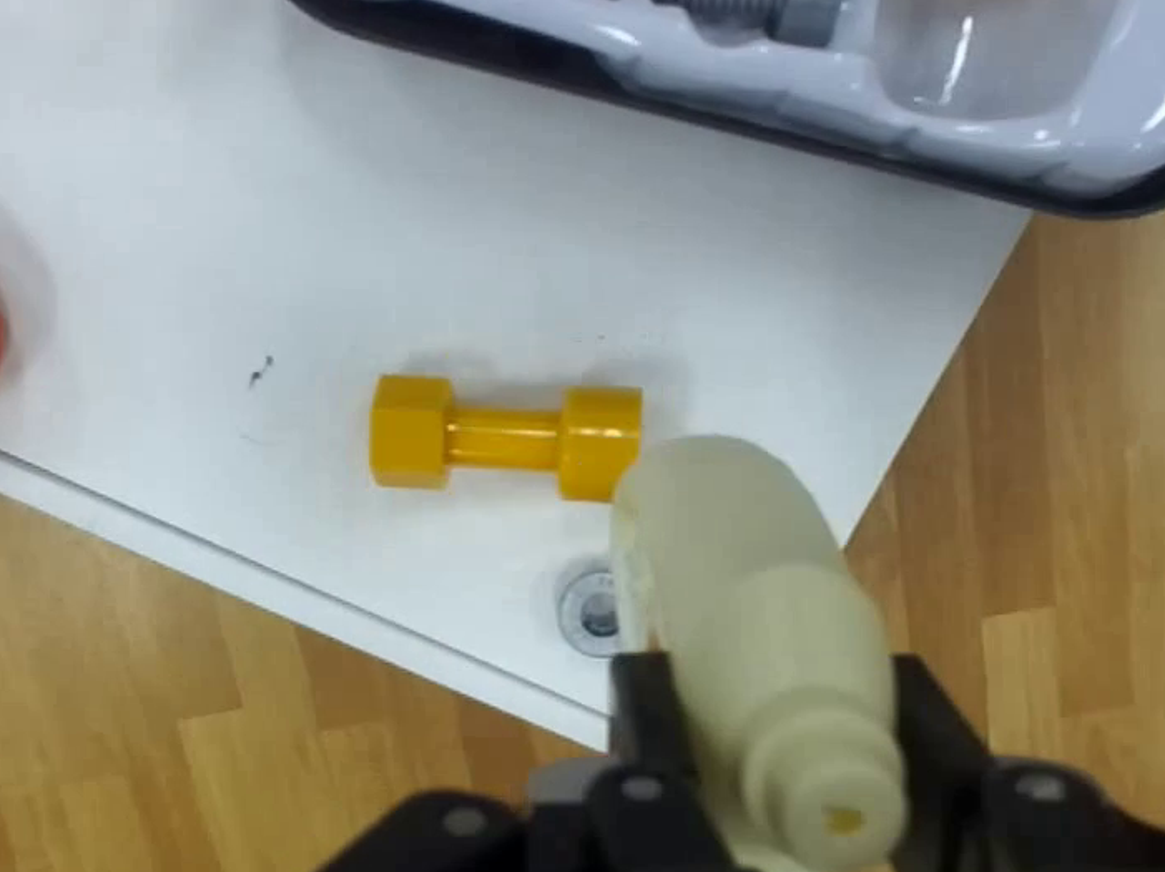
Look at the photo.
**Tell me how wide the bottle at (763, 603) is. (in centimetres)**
2.8 centimetres wide.

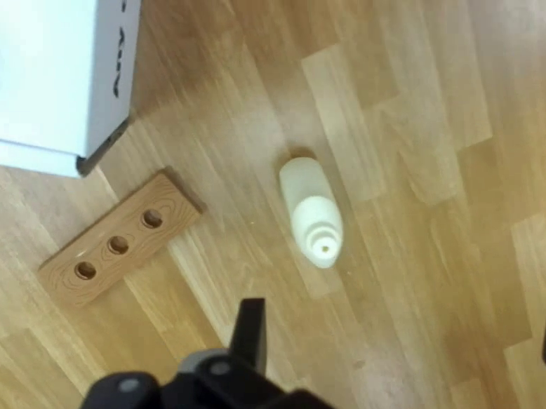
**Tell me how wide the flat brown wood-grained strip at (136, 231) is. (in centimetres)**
4.1 centimetres wide.

